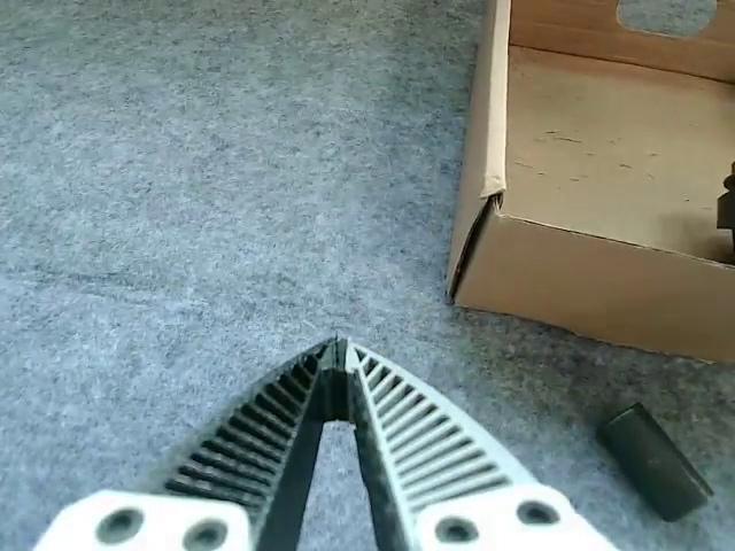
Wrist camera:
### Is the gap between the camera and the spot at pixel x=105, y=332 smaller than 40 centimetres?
Yes

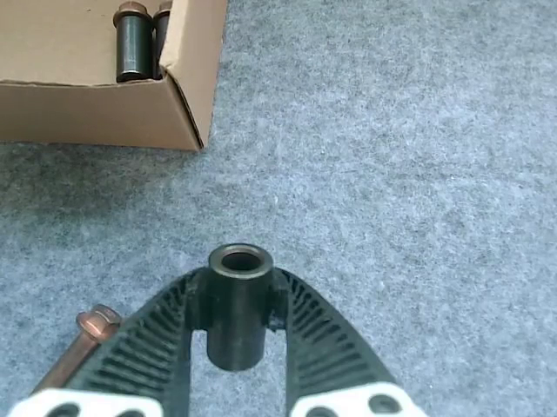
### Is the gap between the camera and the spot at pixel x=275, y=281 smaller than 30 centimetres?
Yes

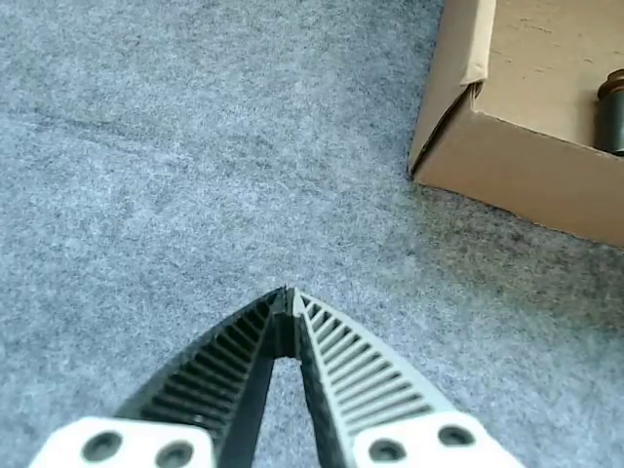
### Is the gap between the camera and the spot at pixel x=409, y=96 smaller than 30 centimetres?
Yes

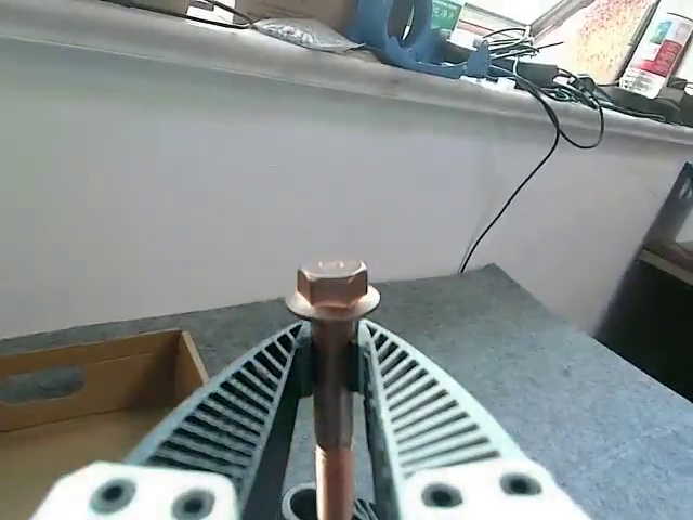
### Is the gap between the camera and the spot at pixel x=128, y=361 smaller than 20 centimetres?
No

